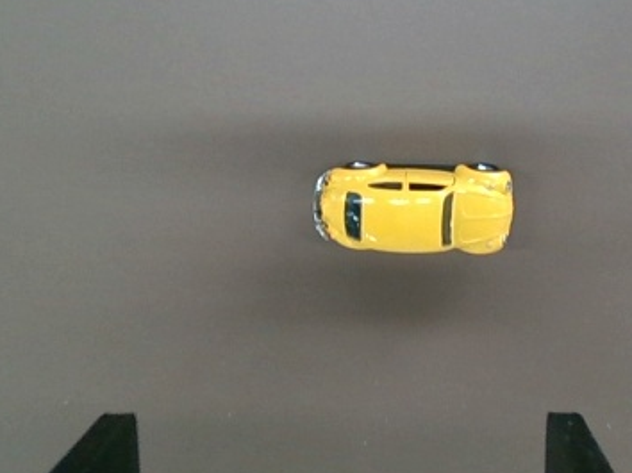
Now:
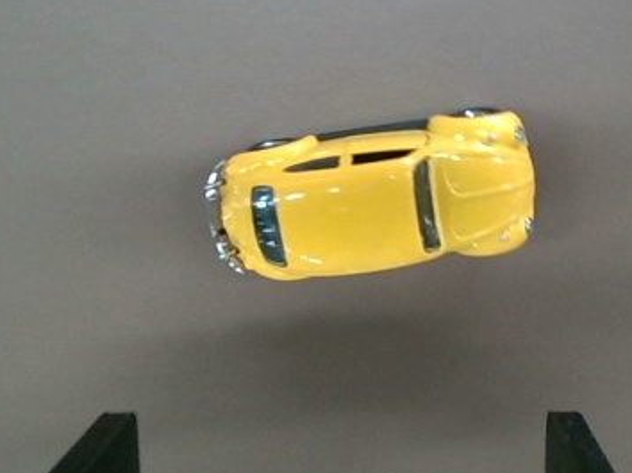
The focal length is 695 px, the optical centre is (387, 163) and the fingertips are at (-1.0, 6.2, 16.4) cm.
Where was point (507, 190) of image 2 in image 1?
[496, 217]
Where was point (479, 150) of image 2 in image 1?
[483, 192]
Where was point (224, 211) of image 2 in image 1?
[323, 201]
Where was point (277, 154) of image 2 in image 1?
[362, 173]
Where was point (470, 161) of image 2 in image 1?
[476, 198]
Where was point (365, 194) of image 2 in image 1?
[414, 209]
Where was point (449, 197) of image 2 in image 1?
[461, 217]
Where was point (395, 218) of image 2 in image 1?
[428, 225]
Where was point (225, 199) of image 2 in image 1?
[326, 194]
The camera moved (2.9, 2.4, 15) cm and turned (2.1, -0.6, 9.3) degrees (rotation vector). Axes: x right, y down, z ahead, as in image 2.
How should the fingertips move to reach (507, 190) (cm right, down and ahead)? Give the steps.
In image 1: (496, 217)
Lens distortion: small
Without the rotation = (496, 217) rotated by (-2.1, 0.6, -9.3) degrees = (513, 224)
Disparity in y = 224 - 190 = 34 px
Pixels from centre = 224 - 163 = 61 px
Depth = (focal length · move down - pixels from centre · move ahead) / disparity = (695 · 2.4 - 61 · 15) / 34 = (1668 - 915) / 34 = 753 / 34 = 22.1 cm
Right of the camera = (x - centre x) · depth / focal length = (507 - 387) · 22.1 / 695 = 3.8 cm
Down from the camera = (y - centre y) · depth / focal length = (190 - 163) · 22.1 / 695 = 0.9 cm
Offset = (right, down, depth) - fingertips = (3.8, 0.9, 22.1) - (-1.0, 6.2, 16.4) = (4.8, -5.3, 5.7) cm
Between the fingers? no
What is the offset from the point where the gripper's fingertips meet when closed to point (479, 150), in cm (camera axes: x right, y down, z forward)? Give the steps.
In image 1: (483, 192)
Lens distortion: small
Without the rotation = (483, 192) rotated by (-2.1, 0.6, -9.3) degrees = (496, 201)
Disparity in y = 201 - 150 = 51 px
Pixels from centre = 201 - 163 = 38 px
Depth = (focal length · move down - pixels from centre · move ahead) / disparity = (695 · 2.4 - 38 · 15) / 51 = (1668 - 570) / 51 = 1098 / 51 = 21.5 cm
Right of the camera = (x - centre x) · depth / focal length = (479 - 387) · 21.5 / 695 = 2.8 cm
Down from the camera = (y - centre y) · depth / focal length = (150 - 163) · 21.5 / 695 = -0.4 cm
Offset = (right, down, depth) - fingertips = (2.8, -0.4, 21.5) - (-1.0, 6.2, 16.4) = (3.8, -6.6, 5.1) cm
Between the fingers? no
